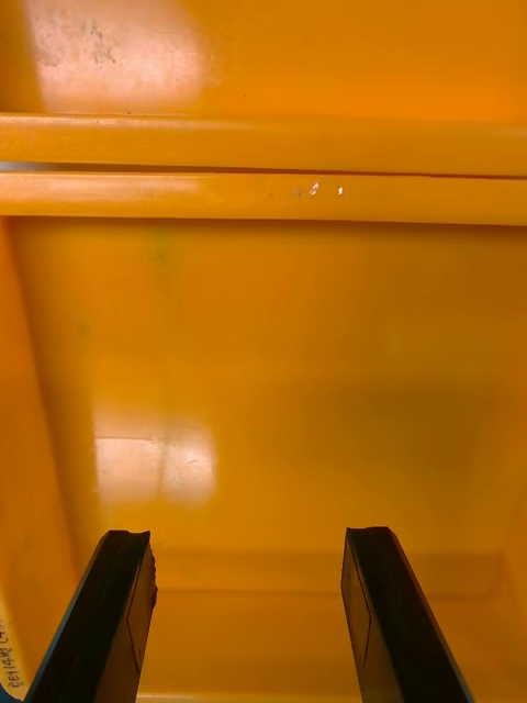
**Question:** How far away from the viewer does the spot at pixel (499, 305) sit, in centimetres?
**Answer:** 22.7 centimetres

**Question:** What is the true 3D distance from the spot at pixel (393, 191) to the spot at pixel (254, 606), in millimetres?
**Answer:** 288 millimetres

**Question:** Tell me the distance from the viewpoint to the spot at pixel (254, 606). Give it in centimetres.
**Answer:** 30.2 centimetres

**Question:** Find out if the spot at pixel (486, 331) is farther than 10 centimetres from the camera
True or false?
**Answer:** True

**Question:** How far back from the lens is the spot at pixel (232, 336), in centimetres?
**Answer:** 23.5 centimetres

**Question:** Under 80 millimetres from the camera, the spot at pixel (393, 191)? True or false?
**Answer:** False

